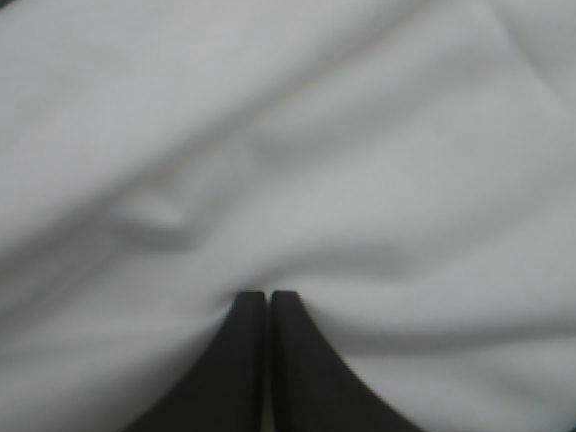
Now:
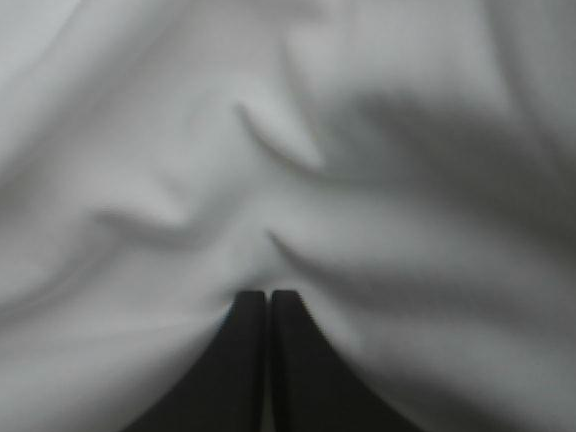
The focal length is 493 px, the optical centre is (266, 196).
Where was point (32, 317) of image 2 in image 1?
[24, 324]
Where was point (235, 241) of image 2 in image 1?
[227, 247]
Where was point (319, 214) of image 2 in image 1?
[311, 220]
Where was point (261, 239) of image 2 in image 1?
[253, 245]
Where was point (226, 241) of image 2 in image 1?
[218, 247]
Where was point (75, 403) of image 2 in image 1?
[67, 410]
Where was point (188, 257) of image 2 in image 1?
[180, 263]
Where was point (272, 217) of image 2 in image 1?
[264, 223]
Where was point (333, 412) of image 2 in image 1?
on the gripper
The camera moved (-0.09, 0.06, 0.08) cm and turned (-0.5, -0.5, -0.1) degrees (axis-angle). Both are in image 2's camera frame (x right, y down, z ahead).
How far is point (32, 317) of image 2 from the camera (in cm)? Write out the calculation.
In image 1: (24, 324)
Lens distortion: small
With the camera's turn undone = (24, 324) rotated by (0.5, 0.5, 0.1) degrees = (30, 318)
Shift in x = 30 − 32 = -2 px, too small to triangulate
Depth ≈ 11.7 cm
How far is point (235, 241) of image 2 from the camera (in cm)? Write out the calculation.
In image 1: (227, 247)
Lens distortion: small
With the camera's turn undone = (227, 247) rotated by (0.5, 0.5, 0.1) degrees = (231, 243)
Shift in x = 231 − 235 = -4 px, too small to triangulate
Depth ≈ 12.1 cm
